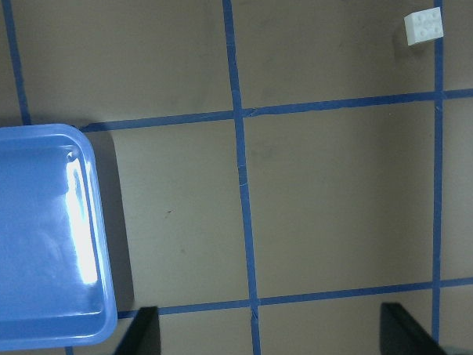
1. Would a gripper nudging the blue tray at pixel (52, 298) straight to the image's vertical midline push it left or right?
Right.
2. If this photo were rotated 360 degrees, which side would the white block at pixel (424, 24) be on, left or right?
Right.
